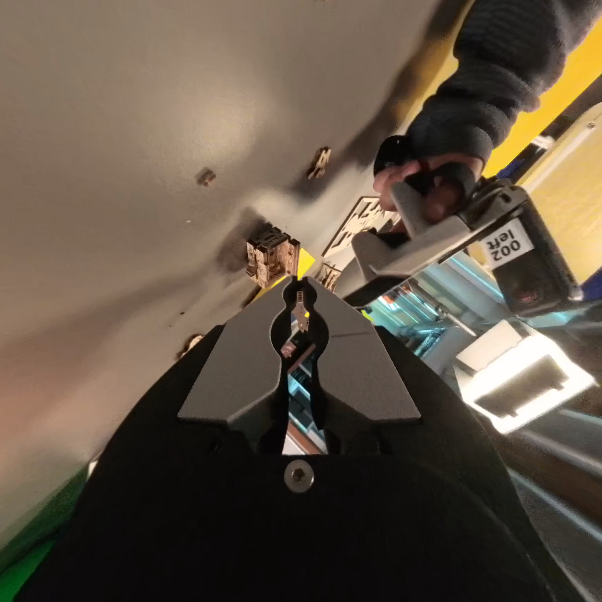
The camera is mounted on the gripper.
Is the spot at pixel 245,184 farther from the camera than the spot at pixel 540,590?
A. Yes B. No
A.
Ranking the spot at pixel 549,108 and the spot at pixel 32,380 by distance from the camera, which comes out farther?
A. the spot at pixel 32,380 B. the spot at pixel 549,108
B.
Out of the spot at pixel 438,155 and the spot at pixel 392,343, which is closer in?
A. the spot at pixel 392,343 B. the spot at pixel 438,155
A.
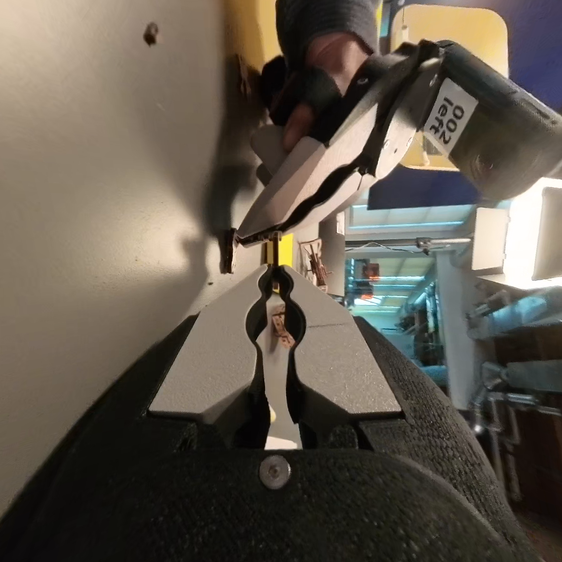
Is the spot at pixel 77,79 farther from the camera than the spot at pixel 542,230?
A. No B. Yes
A.
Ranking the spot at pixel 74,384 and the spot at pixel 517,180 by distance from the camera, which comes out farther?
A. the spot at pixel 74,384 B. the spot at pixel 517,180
B.
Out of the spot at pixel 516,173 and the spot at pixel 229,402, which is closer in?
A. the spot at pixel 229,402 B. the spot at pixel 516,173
A.
